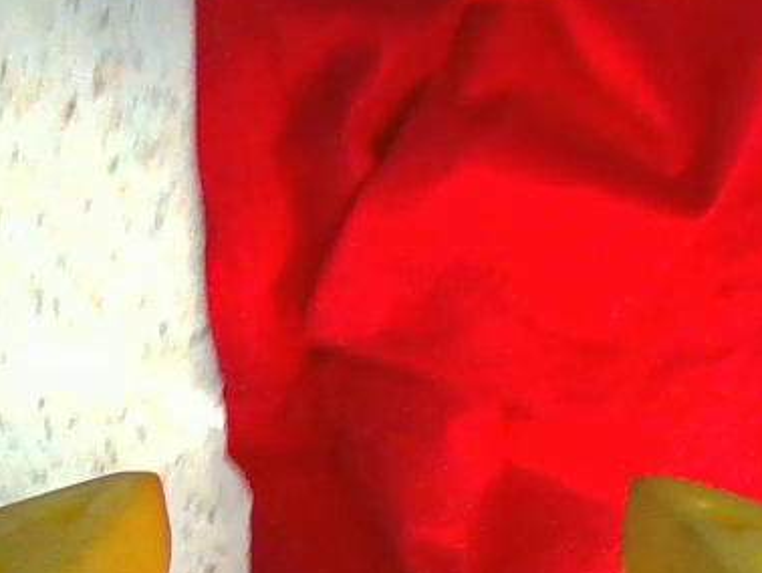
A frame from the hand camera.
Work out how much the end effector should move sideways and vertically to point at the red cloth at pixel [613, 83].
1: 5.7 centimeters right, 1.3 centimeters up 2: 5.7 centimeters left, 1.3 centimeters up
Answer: 1
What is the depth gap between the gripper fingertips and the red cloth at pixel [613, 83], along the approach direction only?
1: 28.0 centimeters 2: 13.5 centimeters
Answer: 2
